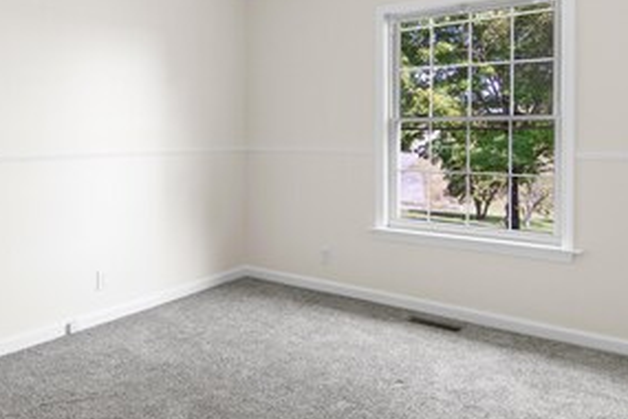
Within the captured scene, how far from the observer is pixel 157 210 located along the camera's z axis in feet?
14.0

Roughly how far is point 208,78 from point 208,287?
168 cm

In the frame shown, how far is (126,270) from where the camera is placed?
4.04 meters

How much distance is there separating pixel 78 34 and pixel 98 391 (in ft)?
7.01

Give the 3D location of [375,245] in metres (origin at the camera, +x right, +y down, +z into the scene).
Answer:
(0.42, 0.24, 4.55)

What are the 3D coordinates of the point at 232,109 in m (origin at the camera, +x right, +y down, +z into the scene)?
(-0.71, -0.86, 4.90)

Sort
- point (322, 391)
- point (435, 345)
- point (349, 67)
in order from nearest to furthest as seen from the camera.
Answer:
point (322, 391)
point (435, 345)
point (349, 67)

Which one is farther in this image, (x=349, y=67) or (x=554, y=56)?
(x=349, y=67)

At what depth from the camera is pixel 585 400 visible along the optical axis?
10.2 ft

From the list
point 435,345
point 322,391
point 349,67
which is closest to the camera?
point 322,391

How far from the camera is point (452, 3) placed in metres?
4.03

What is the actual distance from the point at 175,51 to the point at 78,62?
914mm

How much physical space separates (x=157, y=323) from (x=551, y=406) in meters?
2.29

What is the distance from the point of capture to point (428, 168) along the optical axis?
14.5 feet

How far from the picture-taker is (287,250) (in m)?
4.99

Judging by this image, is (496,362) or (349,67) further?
(349,67)

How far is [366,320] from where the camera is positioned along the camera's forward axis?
4.15m

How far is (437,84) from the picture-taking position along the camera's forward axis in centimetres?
428

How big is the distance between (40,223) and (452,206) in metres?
2.76

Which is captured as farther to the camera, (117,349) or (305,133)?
(305,133)

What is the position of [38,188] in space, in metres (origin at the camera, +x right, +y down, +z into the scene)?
(-1.67, -0.13, 3.38)

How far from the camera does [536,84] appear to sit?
3.91 m

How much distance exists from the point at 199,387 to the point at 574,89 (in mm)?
2740
